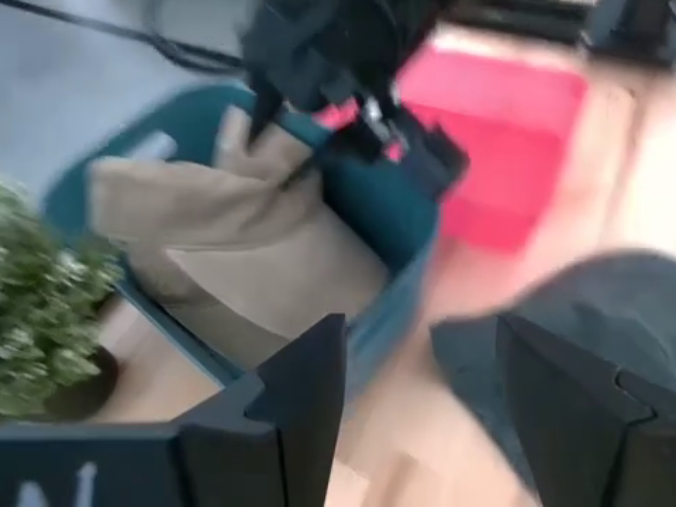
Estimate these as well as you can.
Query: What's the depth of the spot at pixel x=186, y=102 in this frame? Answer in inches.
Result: about 16.4 in
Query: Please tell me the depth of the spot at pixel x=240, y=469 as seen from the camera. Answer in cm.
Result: about 4.8 cm
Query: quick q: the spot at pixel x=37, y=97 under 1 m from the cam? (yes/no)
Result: no
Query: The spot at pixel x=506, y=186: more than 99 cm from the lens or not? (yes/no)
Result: no
